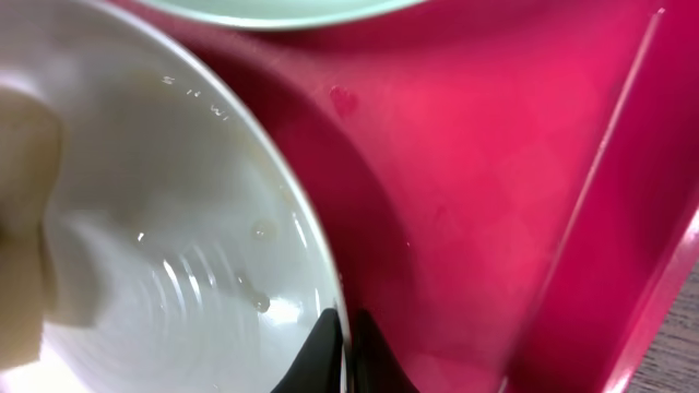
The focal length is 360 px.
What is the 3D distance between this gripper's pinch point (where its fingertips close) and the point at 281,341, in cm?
2.1

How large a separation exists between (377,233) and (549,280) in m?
0.042

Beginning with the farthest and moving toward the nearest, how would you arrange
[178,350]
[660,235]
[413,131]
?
[178,350] > [413,131] > [660,235]

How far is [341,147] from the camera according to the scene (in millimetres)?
90

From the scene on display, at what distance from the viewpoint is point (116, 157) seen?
103 millimetres

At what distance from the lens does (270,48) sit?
0.090 meters

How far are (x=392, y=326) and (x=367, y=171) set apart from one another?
43mm

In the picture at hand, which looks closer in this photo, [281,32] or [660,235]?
[660,235]

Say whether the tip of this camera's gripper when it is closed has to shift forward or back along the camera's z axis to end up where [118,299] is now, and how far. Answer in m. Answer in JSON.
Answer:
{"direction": "forward", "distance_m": 0.021}

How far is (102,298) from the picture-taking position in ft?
0.386

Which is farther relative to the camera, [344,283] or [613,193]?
[344,283]

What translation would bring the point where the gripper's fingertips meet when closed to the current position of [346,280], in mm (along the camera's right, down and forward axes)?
(0, -12, 3)

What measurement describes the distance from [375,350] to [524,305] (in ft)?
0.137

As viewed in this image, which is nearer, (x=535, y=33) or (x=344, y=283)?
(x=535, y=33)

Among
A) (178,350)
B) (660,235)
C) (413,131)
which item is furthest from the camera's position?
(178,350)

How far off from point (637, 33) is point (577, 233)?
4.2cm

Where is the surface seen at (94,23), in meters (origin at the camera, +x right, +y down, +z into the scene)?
(-0.065, -0.045, 0.091)

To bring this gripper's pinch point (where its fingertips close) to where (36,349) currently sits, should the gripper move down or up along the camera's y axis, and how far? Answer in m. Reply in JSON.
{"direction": "down", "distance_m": 0.018}

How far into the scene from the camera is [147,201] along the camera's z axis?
10.4cm

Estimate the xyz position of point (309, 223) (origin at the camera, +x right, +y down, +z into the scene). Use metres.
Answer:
(-0.009, 0.007, 0.091)

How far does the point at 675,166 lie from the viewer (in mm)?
63

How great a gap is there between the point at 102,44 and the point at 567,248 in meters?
0.127

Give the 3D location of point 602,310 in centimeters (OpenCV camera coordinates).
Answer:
(5.2, 2.3, 7.1)

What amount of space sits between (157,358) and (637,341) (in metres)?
0.130

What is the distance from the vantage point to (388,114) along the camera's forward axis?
0.085 meters

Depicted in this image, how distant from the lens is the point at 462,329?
0.091 m

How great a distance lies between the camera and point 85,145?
0.345 feet
